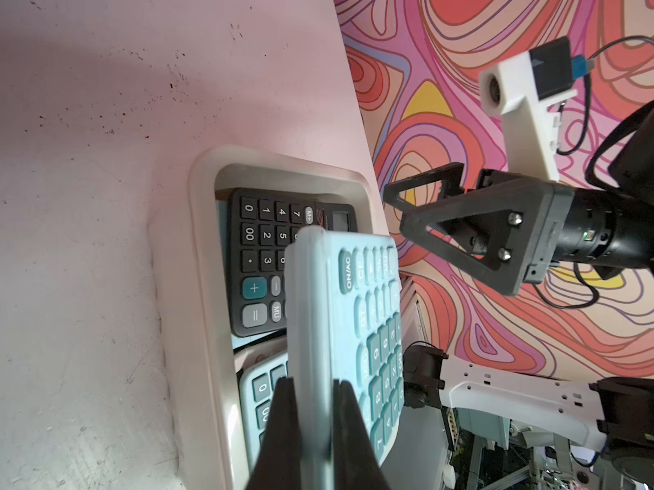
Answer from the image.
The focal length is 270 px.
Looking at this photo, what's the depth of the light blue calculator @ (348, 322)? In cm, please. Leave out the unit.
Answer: 10.1
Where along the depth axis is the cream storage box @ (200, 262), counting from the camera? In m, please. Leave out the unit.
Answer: 0.163
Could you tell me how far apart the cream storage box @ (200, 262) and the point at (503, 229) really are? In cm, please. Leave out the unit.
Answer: 19.0
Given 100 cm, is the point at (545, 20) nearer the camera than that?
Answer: Yes
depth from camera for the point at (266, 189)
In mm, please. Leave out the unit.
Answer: 243
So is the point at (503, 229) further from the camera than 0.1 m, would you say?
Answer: Yes
